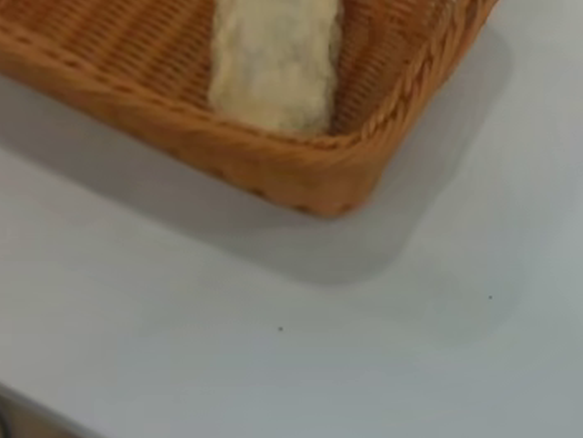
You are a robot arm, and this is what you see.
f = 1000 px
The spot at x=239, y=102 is 0.05 m above the table.
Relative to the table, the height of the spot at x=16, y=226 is 0.00 m.
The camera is 0.41 m above the table.
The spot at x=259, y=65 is 0.06 m above the table.
